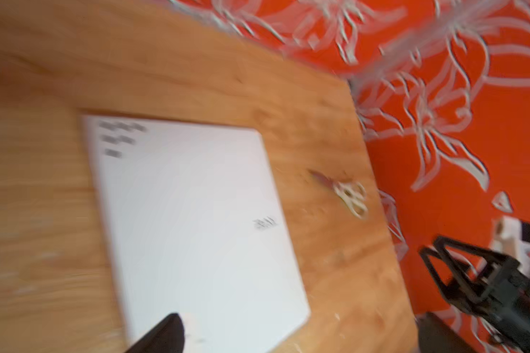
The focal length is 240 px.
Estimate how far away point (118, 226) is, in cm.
26.1
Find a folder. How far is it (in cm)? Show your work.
Location: (192, 219)
Endpoints: (113, 270), (287, 229)
Span in the image = sqrt((287 - 113)^2 + (270 - 229)^2) = 179 px
True span ≈ 24.4 cm
Distance = focal length * true span / span in the image = 240 * 24.4 / 179 = 32.7 cm
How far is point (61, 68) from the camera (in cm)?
26.3
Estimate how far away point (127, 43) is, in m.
0.319
